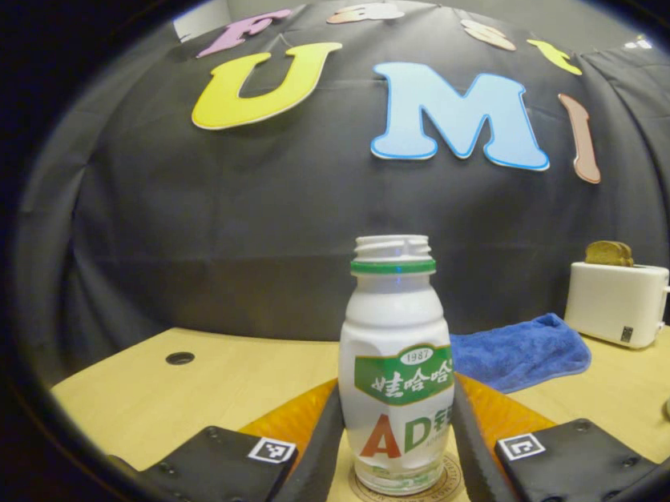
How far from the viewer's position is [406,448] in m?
0.090

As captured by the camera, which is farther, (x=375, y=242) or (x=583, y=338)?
(x=583, y=338)

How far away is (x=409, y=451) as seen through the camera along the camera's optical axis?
0.090m

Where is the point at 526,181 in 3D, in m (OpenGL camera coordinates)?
(0.358, 0.165, -0.378)

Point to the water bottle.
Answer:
[397, 374]

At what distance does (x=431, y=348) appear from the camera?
0.300 feet

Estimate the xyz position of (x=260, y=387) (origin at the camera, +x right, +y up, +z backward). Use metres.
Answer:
(-0.111, -0.201, -0.290)

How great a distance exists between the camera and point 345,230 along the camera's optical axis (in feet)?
1.427

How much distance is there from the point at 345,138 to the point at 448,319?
422mm

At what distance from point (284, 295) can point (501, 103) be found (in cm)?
63.0

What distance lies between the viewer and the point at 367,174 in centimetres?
42.5

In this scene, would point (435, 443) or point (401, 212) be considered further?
point (401, 212)

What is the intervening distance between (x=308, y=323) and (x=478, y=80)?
685 mm

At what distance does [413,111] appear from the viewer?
40.7 centimetres

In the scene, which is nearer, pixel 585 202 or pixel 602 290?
pixel 602 290

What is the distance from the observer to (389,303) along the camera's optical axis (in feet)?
0.323

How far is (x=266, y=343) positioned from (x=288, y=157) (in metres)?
0.396

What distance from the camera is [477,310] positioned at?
1.321 feet
